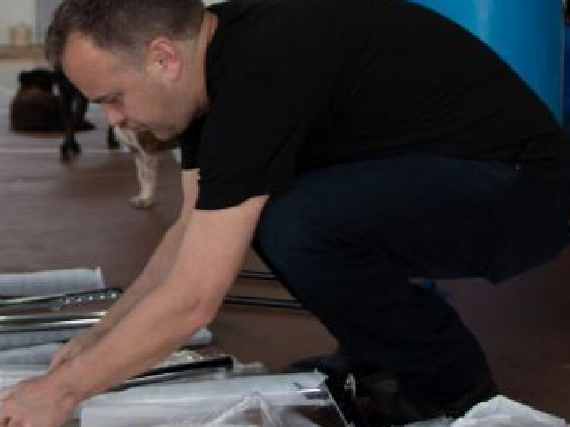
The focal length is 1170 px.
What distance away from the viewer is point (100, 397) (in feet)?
7.54

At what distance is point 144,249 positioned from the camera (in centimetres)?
414

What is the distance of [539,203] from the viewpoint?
7.51ft

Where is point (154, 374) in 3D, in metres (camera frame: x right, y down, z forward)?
(-0.29, 0.35, 2.58)

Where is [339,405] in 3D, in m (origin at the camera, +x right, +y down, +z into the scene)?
(0.11, 0.39, 2.43)

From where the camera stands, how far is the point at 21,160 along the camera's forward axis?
6348 mm

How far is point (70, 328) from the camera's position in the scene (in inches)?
116

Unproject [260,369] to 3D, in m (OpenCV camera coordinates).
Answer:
(-0.06, 0.35, 2.73)

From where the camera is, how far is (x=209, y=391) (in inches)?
94.3

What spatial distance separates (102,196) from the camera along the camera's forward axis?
17.1 feet

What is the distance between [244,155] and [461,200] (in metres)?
0.52

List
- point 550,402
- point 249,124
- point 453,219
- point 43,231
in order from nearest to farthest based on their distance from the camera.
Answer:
point 249,124 < point 453,219 < point 550,402 < point 43,231

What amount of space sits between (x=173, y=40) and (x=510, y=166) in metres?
0.73

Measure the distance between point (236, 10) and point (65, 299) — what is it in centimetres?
136

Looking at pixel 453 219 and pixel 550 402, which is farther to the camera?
pixel 550 402

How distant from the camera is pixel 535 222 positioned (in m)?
2.31

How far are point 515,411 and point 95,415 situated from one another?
31.3 inches

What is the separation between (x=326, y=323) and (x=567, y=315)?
1250 mm

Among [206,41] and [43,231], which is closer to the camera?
[206,41]

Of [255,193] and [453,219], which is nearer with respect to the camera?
[255,193]

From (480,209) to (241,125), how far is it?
0.57 m

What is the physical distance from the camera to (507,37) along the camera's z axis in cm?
451

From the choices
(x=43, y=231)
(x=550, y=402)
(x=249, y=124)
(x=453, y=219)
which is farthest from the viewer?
(x=43, y=231)
